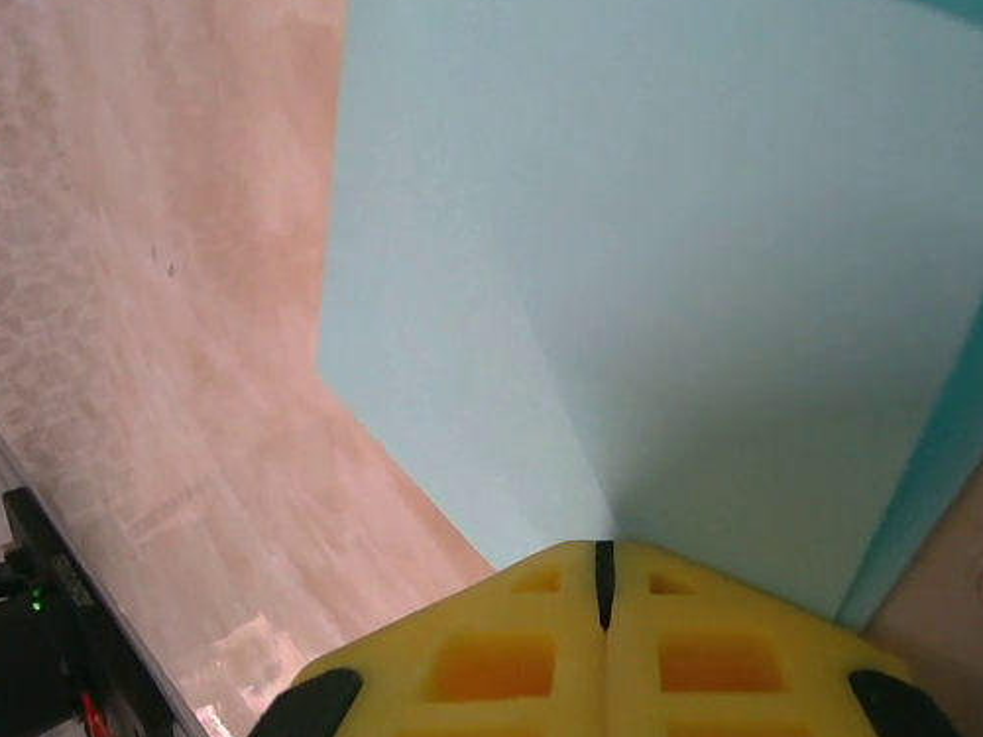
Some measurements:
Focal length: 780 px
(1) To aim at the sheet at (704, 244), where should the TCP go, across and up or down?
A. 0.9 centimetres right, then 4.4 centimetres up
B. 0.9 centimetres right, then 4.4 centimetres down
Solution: A.
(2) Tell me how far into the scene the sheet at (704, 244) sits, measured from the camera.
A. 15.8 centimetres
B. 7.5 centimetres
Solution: B.
